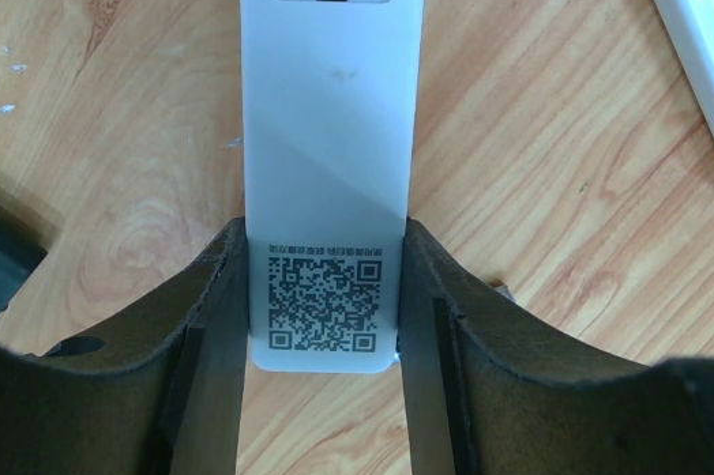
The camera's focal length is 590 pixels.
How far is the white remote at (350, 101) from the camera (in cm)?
11.6
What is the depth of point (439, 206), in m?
0.149
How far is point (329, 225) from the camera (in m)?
0.125
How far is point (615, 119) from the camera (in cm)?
14.2
